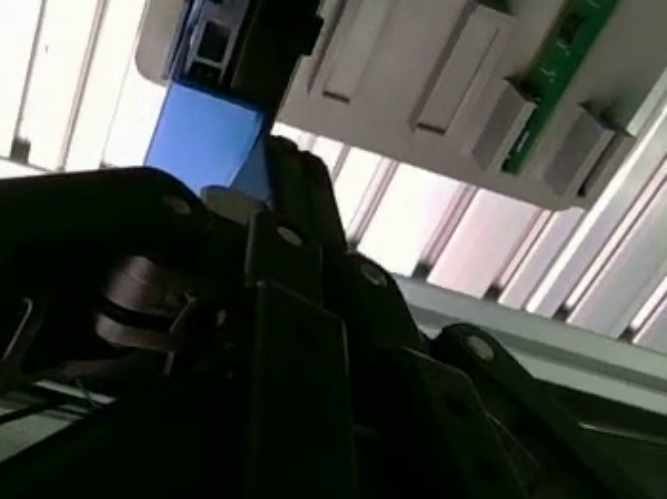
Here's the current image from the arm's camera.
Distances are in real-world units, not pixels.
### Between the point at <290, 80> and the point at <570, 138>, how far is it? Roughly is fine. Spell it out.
twenty-one centimetres

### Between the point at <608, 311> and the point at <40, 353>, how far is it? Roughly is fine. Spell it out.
thirty-five centimetres

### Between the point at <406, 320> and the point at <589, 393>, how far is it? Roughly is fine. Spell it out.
thirty-four centimetres

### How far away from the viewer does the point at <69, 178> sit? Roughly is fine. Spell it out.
ten centimetres

